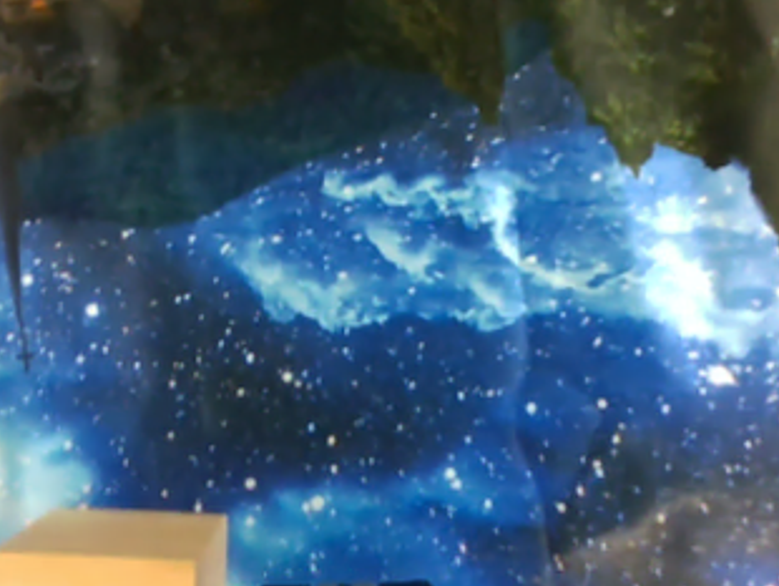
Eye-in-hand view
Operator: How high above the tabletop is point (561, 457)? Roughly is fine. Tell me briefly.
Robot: Its height is 0 centimeters.
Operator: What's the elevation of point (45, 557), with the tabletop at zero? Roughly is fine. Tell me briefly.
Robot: Its height is 6 centimeters.
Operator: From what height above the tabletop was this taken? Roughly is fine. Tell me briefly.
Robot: The camera is at 37 centimeters.
